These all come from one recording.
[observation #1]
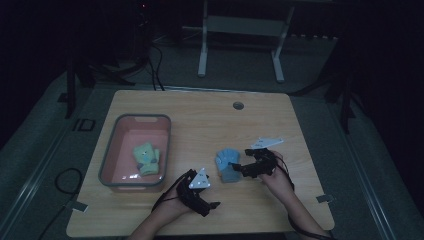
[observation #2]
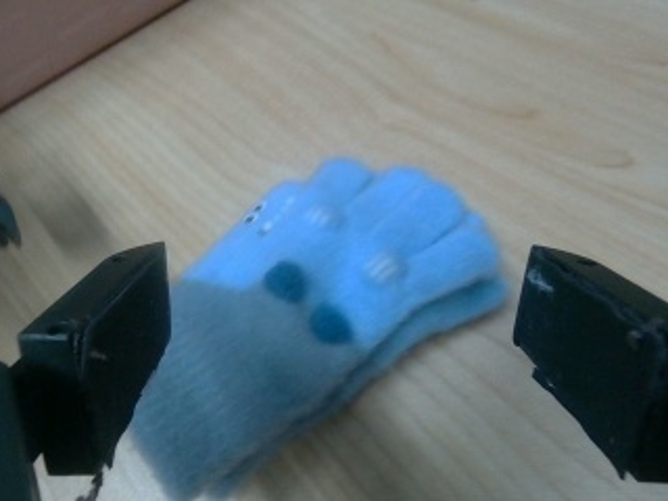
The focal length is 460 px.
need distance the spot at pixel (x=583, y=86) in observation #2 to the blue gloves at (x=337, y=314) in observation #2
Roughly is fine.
~16 cm

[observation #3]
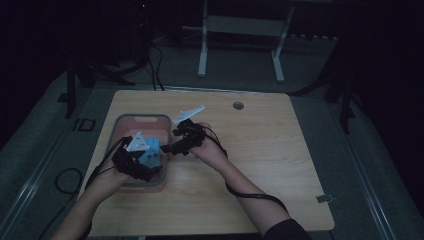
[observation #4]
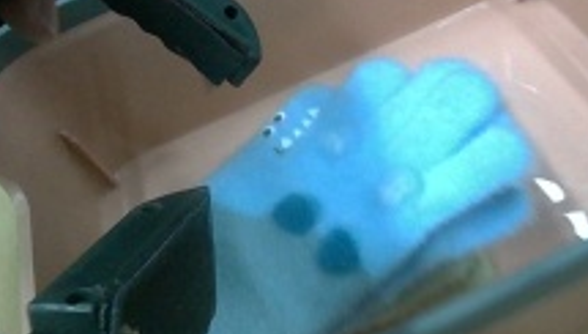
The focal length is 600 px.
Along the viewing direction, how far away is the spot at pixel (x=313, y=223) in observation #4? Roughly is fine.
~18 cm

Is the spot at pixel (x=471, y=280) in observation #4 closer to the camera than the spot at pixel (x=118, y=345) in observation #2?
no

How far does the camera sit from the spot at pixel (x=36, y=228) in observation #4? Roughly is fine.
~25 cm

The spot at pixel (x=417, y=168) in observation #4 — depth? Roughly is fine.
~17 cm

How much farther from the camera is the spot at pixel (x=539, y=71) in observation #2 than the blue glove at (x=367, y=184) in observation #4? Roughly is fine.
4 cm

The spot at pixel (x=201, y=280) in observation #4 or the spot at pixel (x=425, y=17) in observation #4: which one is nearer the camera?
the spot at pixel (x=201, y=280) in observation #4

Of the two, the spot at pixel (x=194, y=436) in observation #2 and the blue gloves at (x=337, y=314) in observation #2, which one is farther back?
the blue gloves at (x=337, y=314) in observation #2

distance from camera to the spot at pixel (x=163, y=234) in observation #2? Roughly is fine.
~19 cm

